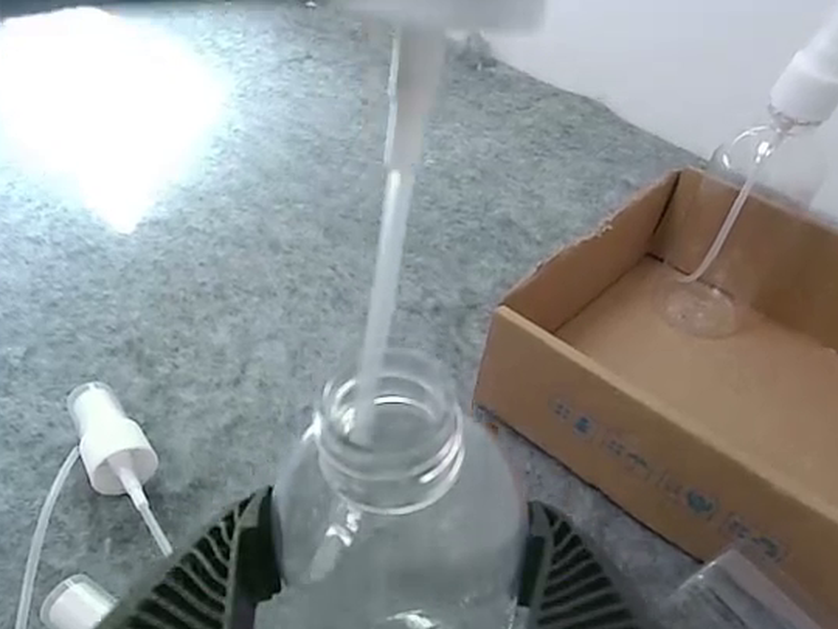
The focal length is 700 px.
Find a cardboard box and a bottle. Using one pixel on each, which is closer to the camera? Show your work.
Cardboard box: pixel (765, 415), depth ≈ 28.4 cm
Bottle: pixel (399, 531), depth ≈ 10.4 cm
Compare the depths: 10.4 < 28.4
Closer to the camera: bottle
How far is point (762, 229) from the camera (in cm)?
28.8
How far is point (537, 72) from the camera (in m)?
0.474
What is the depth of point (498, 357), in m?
0.252
